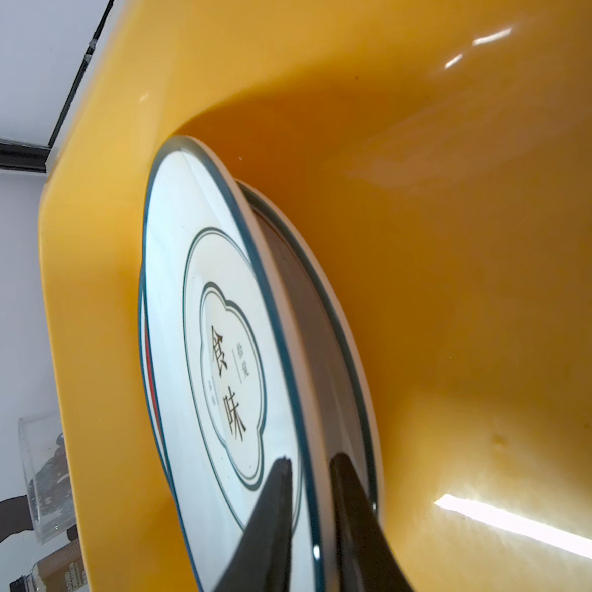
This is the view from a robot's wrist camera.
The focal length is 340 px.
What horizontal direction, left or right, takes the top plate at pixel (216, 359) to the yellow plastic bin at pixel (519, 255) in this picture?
right
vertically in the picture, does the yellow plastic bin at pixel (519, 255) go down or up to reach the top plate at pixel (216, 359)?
down
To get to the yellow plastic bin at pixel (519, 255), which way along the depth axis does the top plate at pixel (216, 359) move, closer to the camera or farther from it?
closer
